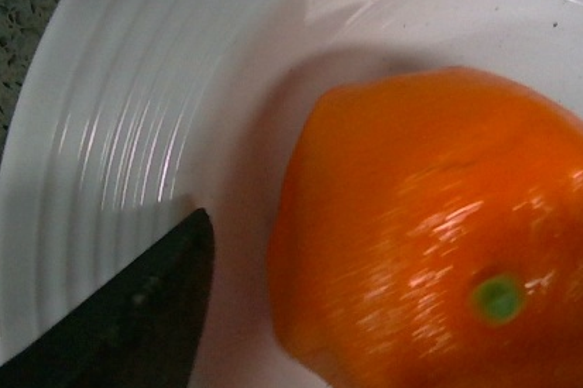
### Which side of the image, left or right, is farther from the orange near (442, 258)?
Left

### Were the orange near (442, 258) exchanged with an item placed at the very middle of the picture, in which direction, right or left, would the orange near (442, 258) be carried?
Left

